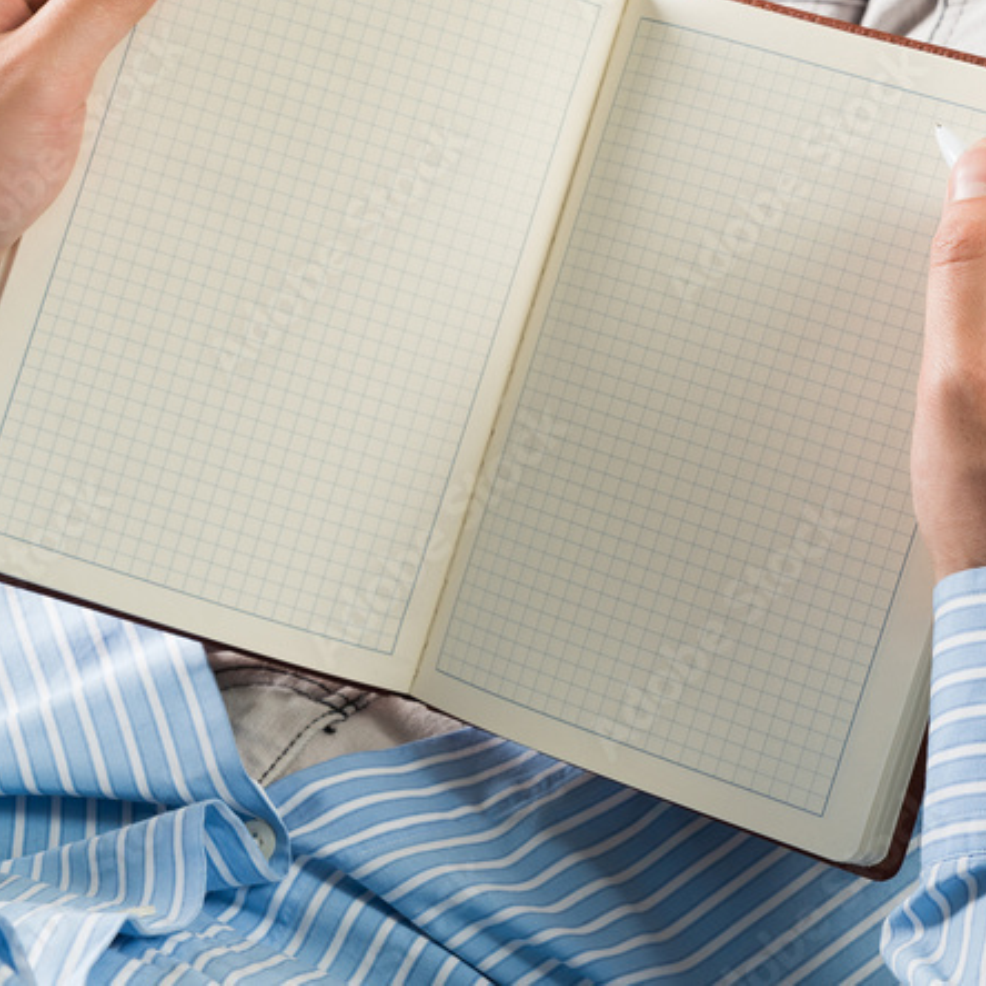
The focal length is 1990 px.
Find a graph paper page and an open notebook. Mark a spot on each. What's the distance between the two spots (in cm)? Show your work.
Graph paper page: pixel (725, 425), depth ≈ 52.9 cm
Open notebook: pixel (489, 345), depth ≈ 53.6 cm
Offset in the image plane ≈ 6.6 cm
Depth offset = 53.6 − 52.9 = 0.7 cm
Total distance = √(offset in the image plane² + depth offset²) = √(6.6² + 0.7²) = 6.6 cm
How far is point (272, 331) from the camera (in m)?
0.527
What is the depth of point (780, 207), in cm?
53.1
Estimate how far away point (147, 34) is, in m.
0.526
